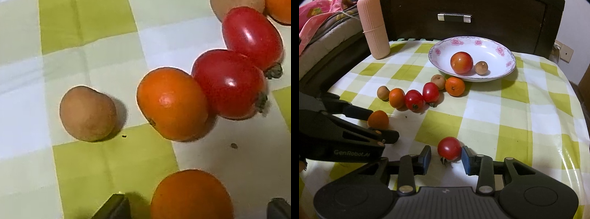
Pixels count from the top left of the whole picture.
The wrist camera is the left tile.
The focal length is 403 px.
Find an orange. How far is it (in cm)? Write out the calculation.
Location: (191, 216)
Edge pixels: (150, 214), (233, 214)
Size in pixels = 233 - 150 = 83 px
True size: about 3.1 cm
Distance = focal length * true size / size in pixels = 403 * 3.1 / 83 = 15.1 cm
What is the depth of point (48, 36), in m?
0.220
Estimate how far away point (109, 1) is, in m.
0.235
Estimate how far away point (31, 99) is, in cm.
19.8
